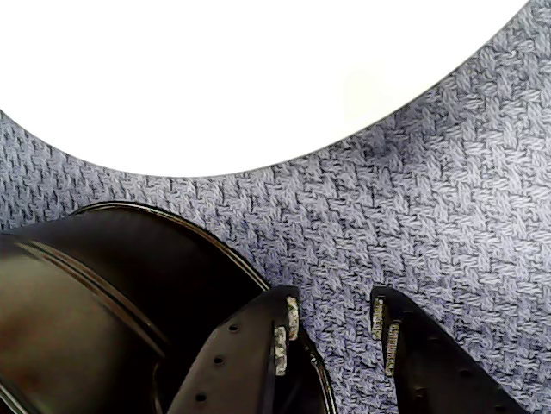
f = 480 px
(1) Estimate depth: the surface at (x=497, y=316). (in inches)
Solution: 4.6
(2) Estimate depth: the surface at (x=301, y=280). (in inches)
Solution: 5.4
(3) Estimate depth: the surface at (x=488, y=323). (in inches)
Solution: 4.6
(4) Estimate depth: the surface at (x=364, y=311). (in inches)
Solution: 5.2
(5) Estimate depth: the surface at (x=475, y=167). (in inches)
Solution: 4.2
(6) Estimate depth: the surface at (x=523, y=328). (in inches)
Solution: 4.5
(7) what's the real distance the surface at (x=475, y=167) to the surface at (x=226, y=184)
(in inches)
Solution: 2.8
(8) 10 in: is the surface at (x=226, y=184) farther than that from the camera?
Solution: No
